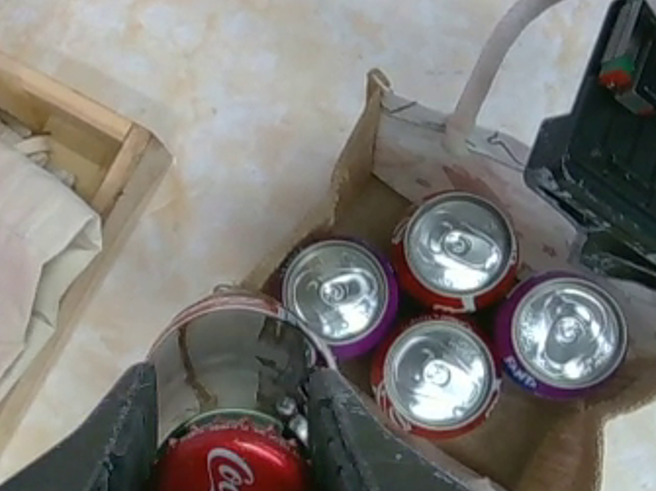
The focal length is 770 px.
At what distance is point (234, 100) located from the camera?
1.777 feet

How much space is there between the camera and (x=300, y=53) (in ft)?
1.79

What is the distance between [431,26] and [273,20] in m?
0.11

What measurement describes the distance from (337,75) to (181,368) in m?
0.43

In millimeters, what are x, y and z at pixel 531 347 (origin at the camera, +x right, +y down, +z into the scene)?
(99, 50, 387)

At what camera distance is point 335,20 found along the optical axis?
55.0 cm

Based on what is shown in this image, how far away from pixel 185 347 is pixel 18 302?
31.4 cm

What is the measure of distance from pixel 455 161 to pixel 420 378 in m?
0.12

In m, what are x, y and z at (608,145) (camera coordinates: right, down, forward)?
(0.077, -0.027, 0.226)

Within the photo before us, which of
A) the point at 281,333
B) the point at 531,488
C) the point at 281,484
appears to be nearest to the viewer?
the point at 281,484

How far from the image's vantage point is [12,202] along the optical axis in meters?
0.44

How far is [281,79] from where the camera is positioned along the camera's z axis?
543 mm

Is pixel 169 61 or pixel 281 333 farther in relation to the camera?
pixel 169 61

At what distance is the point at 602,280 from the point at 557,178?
218 millimetres

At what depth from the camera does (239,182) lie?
53.0 cm

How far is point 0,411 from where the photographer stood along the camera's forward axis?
0.46 m

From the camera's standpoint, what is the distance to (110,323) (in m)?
0.51

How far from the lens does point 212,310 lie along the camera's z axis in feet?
0.50

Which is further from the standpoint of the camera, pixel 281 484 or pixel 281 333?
pixel 281 333

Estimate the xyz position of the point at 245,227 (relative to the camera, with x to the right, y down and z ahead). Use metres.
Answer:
(-0.057, -0.012, 0.524)

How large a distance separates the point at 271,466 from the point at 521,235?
0.39 meters

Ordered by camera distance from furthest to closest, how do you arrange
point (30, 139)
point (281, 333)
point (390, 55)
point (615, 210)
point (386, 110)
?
1. point (390, 55)
2. point (30, 139)
3. point (386, 110)
4. point (615, 210)
5. point (281, 333)

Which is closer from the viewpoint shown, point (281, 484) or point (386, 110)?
point (281, 484)
